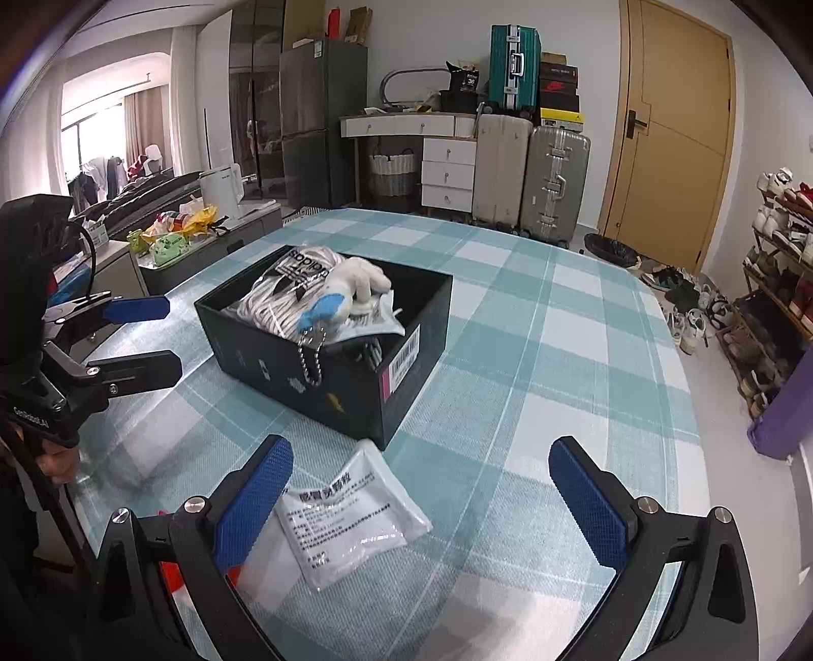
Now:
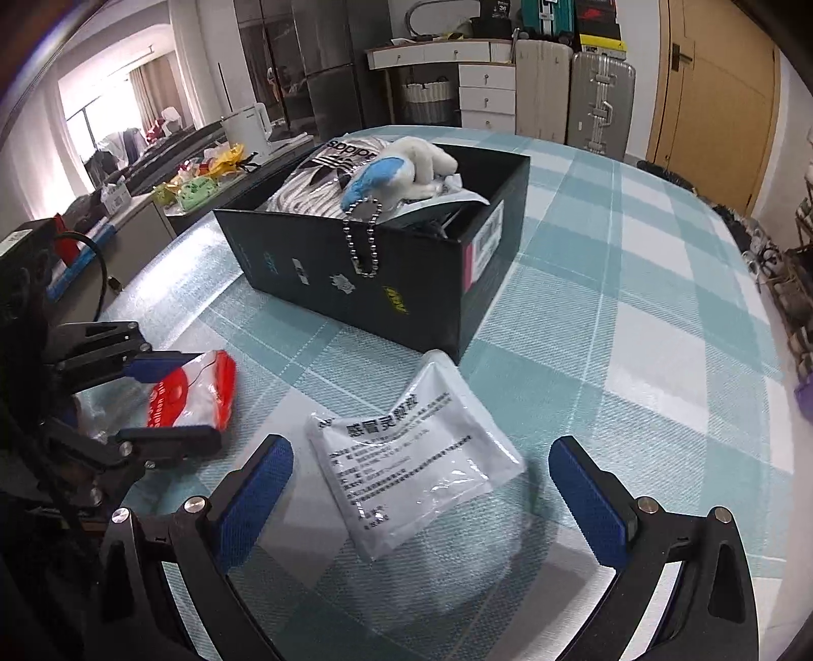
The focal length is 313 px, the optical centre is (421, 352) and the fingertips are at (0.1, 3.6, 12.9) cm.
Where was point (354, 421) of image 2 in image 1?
[304, 491]
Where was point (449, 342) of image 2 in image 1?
[376, 435]
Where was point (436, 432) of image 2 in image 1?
[365, 501]
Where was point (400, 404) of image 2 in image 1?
[337, 480]
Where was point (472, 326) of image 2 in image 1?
[396, 420]
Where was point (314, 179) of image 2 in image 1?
[277, 288]
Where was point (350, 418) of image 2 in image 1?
[301, 488]
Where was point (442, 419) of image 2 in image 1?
[369, 492]
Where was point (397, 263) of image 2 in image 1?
[335, 379]
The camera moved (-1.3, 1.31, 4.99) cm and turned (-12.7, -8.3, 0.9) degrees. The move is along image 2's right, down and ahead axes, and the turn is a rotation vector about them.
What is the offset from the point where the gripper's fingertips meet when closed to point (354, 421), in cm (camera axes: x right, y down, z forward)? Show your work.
Same point in image 1: (304, 491)
Lens distortion: too large to triangulate
Depth by eye ≈ 12.7 cm
Right of the camera = (x − centre x) × depth / focal length = (354 − 421) × 12.7 / 313 = -2.7 cm
Down from the camera = (y − centre y) × depth / focal length = (421 − 352) × 12.7 / 313 = 2.8 cm
Offset = (right, down, depth) − fingertips = (-2.7, 2.8, 12.7) − (0.1, 3.6, 12.9) = (-2.8, -0.8, -0.2) cm
Would closing now pinch that exact spot? maybe
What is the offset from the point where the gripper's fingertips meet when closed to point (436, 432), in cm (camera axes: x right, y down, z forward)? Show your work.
Same point in image 1: (365, 501)
Lens distortion: too large to triangulate
Depth by eye ≈ 12.8 cm
Right of the camera = (x − centre x) × depth / focal length = (436 − 421) × 12.8 / 313 = 0.6 cm
Down from the camera = (y − centre y) × depth / focal length = (432 − 352) × 12.8 / 313 = 3.3 cm
Offset = (right, down, depth) − fingertips = (0.6, 3.3, 12.8) − (0.1, 3.6, 12.9) = (0.5, -0.3, -0.1) cm
Would closing now pinch that exact spot? yes
